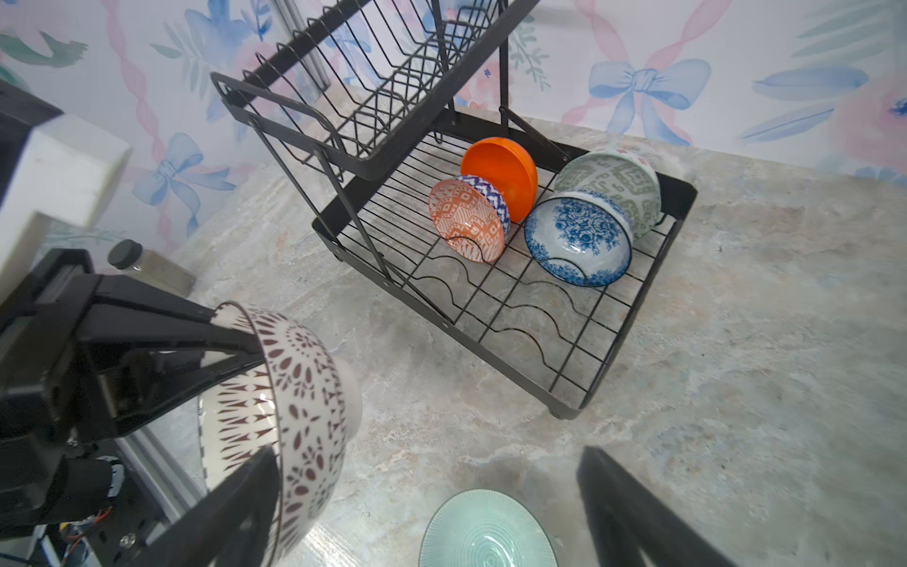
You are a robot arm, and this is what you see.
In the image, the orange-white patterned bowl seen at (464,215) is, relative to the grey-green patterned bowl seen at (615,174), on the left.
Measured along the camera's axes, the move that sends the orange-white patterned bowl seen at (464,215) to where the blue-white floral bowl seen at (577,237) is comes to 5.4 inches to the right, 1.4 inches down and 2.2 inches back.
The vertical direction in the image that takes the gripper away from the grey-green patterned bowl seen at (615,174) is down.
the location of the rack seen at (549,329) relative to the grey-green patterned bowl seen at (615,174), in camera left/right, up/down, forward/back: 2.3 inches to the left, 6.5 inches down and 1.5 inches forward
